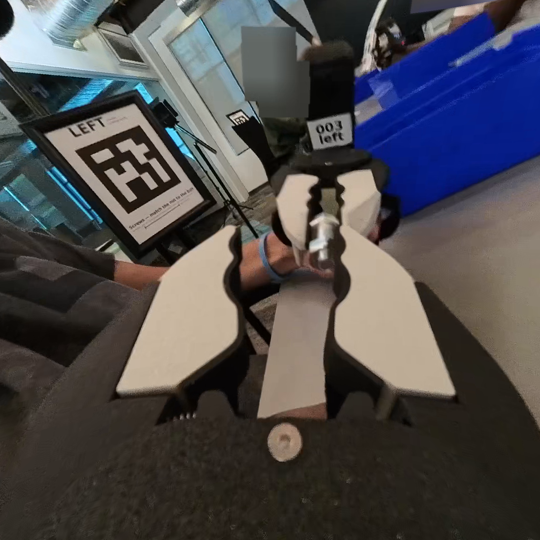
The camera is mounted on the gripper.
Comparing pixel x=141, y=148 and the bolt at x=321, y=240, the more distant object is pixel x=141, y=148.
Pixel x=487, y=229 sits 25.1 cm from the camera.
A straight line from pixel x=487, y=229 to the bolt at x=321, y=240 would be 21.3 cm long.
The distance between the camera and pixel x=451, y=302 comes out to 21.6 cm.
As far as I can tell, pixel x=415, y=302 is 8.2 cm from the camera.
The estimated depth of pixel x=144, y=404 from the camera is 6.3 cm.
Relative to the camera, pixel x=379, y=484 sits at a depth of 4.6 cm.
